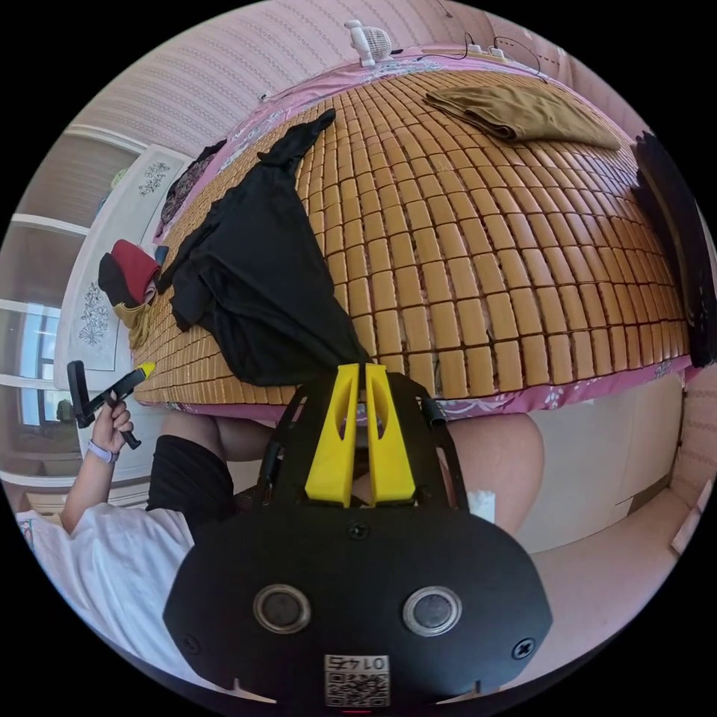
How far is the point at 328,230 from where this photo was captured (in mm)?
220

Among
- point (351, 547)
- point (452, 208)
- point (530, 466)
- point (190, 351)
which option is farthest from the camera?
point (190, 351)

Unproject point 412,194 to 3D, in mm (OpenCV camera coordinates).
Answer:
(57, -187, 181)

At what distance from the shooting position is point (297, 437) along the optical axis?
75 mm

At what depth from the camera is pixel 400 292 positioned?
0.594ft

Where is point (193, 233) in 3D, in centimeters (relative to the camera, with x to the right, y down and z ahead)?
(-44.8, -35.3, 38.7)

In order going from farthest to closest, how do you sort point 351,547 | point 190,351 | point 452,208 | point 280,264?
point 190,351 → point 280,264 → point 452,208 → point 351,547

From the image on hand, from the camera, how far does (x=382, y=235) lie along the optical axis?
0.192 metres

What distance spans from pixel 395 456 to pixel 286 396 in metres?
0.190

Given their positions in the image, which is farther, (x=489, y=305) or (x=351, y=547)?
(x=489, y=305)

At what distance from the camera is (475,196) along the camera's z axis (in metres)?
0.154

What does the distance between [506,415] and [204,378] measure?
438 mm

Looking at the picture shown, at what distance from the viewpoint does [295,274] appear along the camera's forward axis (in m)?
0.222

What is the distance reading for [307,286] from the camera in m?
0.214

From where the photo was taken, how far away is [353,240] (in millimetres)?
205

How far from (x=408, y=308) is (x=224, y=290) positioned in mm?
265

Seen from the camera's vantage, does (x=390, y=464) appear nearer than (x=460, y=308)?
Yes

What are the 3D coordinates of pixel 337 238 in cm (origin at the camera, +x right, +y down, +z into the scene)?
(-2.6, -14.4, 21.3)

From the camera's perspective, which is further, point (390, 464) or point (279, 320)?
point (279, 320)

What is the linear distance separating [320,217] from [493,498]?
1.140ft

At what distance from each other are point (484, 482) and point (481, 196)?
0.881 feet

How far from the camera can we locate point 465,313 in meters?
0.158

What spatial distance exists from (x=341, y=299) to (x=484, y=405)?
172 mm
